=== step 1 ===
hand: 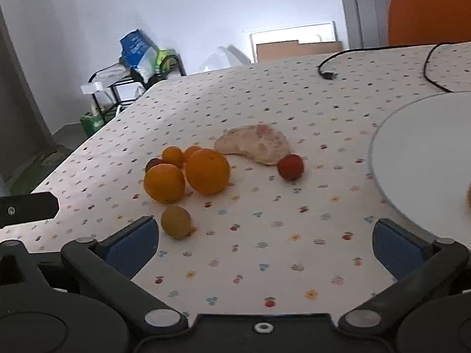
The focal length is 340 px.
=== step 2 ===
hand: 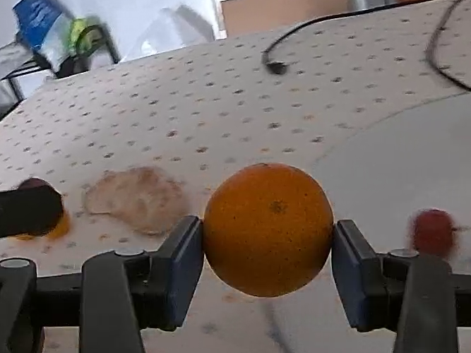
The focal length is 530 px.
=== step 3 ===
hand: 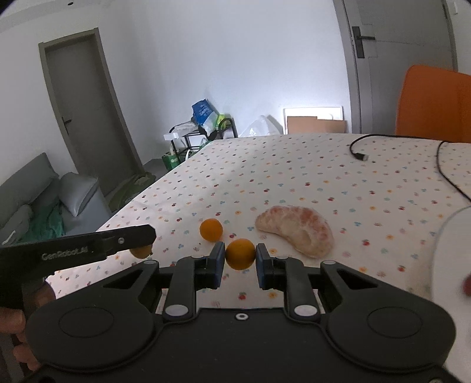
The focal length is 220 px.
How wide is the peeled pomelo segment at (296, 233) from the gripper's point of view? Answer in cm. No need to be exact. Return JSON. {"answer_cm": 4}
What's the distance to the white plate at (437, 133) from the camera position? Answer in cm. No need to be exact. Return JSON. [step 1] {"answer_cm": 28}
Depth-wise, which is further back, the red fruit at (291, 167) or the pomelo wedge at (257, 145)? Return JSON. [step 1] {"answer": "pomelo wedge"}
